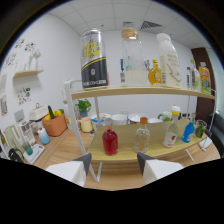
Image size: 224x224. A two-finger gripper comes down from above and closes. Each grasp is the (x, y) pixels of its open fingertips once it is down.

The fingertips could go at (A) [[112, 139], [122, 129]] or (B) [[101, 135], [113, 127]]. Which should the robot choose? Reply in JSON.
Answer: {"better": "B", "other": "misses"}

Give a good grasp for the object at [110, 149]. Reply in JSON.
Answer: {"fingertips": [[97, 136], [120, 128]]}

